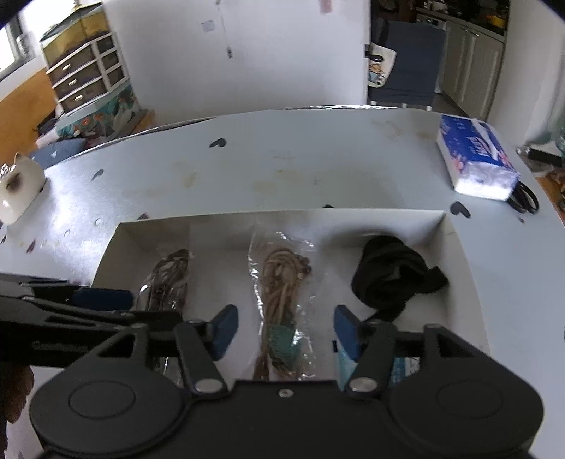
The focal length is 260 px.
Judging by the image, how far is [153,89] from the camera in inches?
41.21

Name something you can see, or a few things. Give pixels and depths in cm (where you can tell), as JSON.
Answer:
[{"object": "blue tissue pack", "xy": [477, 159], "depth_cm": 23.3}, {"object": "crumpled black cloth", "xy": [392, 279], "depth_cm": 20.3}, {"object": "white cup", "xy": [18, 187]}, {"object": "shallow white box", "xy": [283, 215], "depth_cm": 22.0}]

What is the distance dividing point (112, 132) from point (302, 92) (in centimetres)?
92.1

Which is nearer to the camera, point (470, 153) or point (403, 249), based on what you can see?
point (403, 249)

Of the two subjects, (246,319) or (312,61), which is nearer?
(246,319)

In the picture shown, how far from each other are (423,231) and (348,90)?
115.8 cm

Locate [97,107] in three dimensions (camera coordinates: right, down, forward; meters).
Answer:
(-0.830, -0.600, 0.799)

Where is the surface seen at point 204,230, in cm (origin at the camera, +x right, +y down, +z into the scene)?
(-7.8, -1.5, 23.7)

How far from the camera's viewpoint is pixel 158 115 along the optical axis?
1.176 meters

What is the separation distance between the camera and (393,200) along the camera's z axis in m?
0.279

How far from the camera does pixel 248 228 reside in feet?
0.763

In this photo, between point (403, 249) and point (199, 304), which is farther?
point (199, 304)

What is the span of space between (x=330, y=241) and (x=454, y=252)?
113 millimetres

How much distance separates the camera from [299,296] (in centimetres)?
22.1

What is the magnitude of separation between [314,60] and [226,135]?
0.898m

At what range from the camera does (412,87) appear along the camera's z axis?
1.065 metres

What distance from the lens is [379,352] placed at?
2.80 inches

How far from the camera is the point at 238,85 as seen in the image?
3.524 feet
